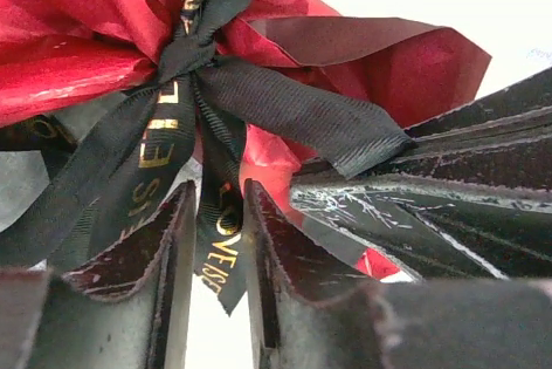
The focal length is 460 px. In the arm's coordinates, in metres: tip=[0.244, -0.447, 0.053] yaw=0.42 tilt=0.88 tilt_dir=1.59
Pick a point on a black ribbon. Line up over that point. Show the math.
Black ribbon: at (112, 180)
Where the gripper would land: (218, 193)
Offset right in the picture ~ -0.036 m
Offset up in the picture ~ 0.010 m
Picture right, in the arm's axes = (cos(yaw), sin(yaw)) = (cos(0.42), sin(0.42)) = (0.913, 0.408)
Picture up, in the arm's axes = (-sin(yaw), cos(yaw)) = (-0.408, 0.913)
Move = offset right * picture right + offset up * picture up = -0.036 * (0.913, 0.408) + 0.010 * (-0.408, 0.913) = (-0.037, -0.006) m
Target = tip + move = (0.244, -0.447) + (-0.037, -0.006) = (0.207, -0.453) m
Distance to move = sqrt((-0.037)**2 + (-0.006)**2) = 0.037 m
Lined up before moving (within 0.02 m)? 0.037 >= 0.02, so no
